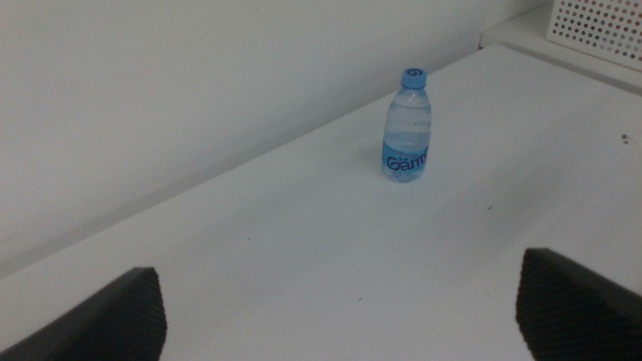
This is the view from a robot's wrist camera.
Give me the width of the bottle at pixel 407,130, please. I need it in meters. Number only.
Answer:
0.061
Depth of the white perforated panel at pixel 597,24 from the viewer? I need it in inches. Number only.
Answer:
34.8
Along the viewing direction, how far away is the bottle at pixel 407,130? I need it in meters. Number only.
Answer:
0.595
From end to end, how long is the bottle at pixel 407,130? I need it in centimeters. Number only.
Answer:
15.7
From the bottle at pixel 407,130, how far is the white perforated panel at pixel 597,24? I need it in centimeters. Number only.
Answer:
56.2
